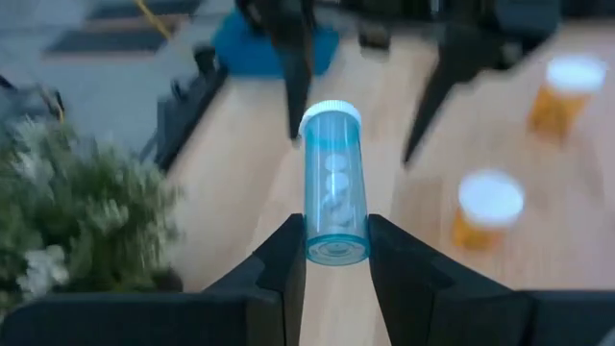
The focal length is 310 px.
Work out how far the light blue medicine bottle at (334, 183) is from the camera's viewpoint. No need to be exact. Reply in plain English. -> The camera sees the light blue medicine bottle at (334, 183) at a depth of 11 centimetres.
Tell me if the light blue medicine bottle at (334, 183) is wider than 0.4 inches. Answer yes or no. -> Yes
